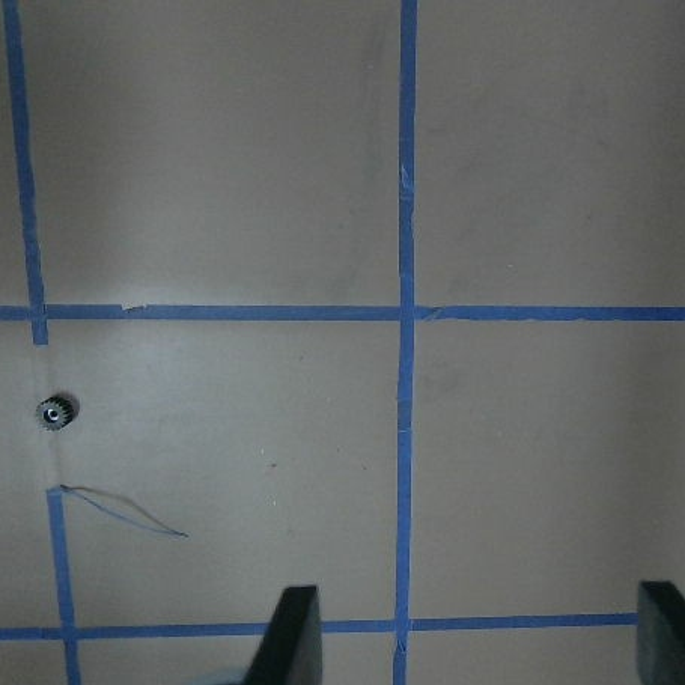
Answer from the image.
Query: Q: how far are the fingertips from the small toothed bearing gear, in cm? No need to be exact.
Result: 41cm
